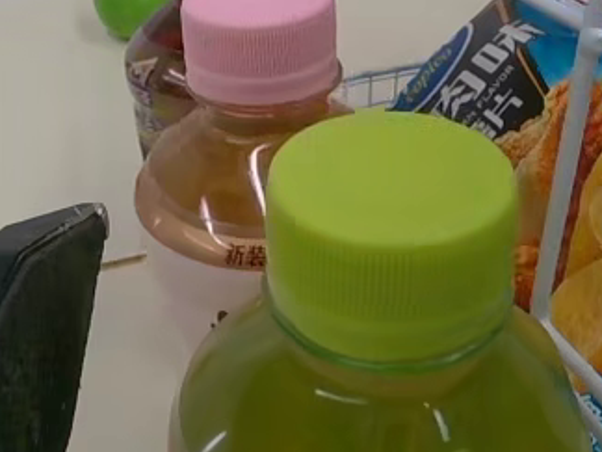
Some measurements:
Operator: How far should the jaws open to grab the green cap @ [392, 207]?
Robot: 26 millimetres
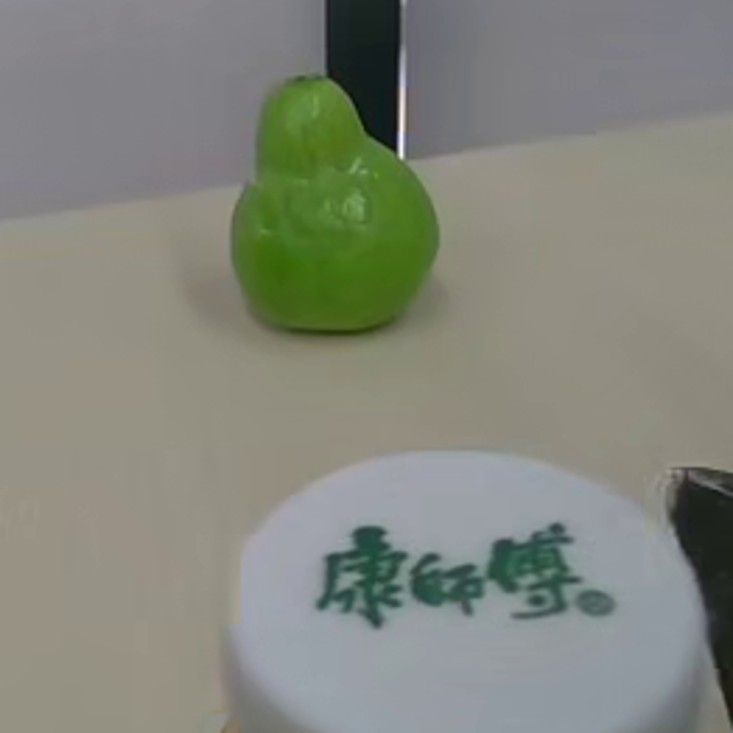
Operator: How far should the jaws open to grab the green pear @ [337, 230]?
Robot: 69 millimetres
